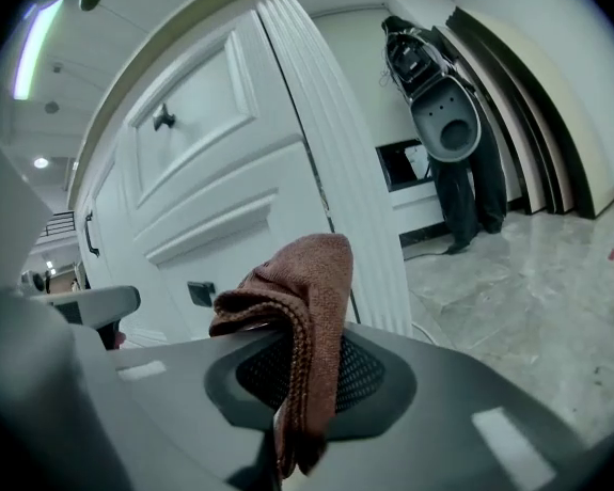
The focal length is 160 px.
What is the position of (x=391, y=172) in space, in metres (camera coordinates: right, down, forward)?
(0.696, -0.611, 1.160)

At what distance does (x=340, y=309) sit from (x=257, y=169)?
0.124 m

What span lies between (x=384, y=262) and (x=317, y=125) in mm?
125

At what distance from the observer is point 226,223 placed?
14.4cm

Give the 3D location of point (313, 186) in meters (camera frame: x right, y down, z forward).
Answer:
(0.005, -0.047, 0.122)

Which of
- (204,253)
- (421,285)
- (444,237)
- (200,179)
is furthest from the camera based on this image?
(444,237)

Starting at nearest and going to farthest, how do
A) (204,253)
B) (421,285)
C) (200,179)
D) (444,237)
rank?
(200,179), (204,253), (421,285), (444,237)

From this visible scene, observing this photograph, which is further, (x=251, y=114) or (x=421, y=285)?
(x=421, y=285)

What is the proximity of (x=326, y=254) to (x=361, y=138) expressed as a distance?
9.5cm

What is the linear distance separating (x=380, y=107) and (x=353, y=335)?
160.9cm

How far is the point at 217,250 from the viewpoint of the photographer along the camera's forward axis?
0.520 feet

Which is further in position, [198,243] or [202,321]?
[202,321]

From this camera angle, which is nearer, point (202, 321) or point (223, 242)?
point (223, 242)

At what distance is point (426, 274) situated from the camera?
58.2 centimetres

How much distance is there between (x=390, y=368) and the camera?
0.049 metres

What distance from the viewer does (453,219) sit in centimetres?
71.4

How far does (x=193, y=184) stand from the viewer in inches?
5.71

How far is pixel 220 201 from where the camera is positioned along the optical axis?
14.0cm

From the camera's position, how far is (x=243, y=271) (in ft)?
0.515

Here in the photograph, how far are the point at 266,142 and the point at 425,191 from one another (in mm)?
1168

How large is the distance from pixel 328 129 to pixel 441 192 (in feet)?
3.308

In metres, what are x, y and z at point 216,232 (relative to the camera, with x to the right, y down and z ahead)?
(-0.090, -0.013, 0.150)

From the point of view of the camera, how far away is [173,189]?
0.501ft
